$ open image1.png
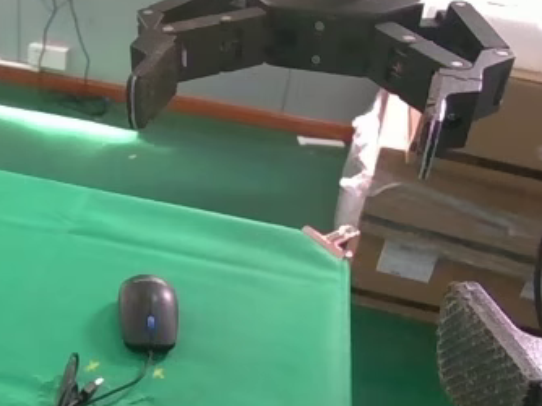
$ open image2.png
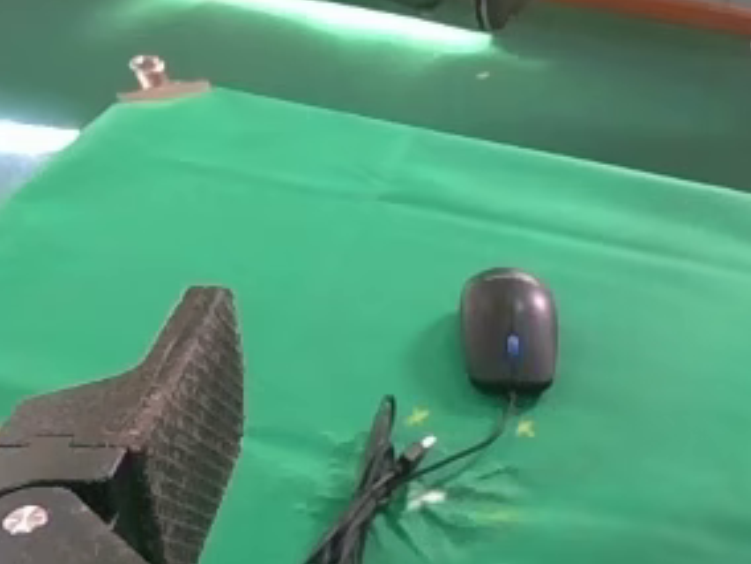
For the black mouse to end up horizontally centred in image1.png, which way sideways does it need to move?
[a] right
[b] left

[a]

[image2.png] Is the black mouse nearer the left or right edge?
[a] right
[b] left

[a]

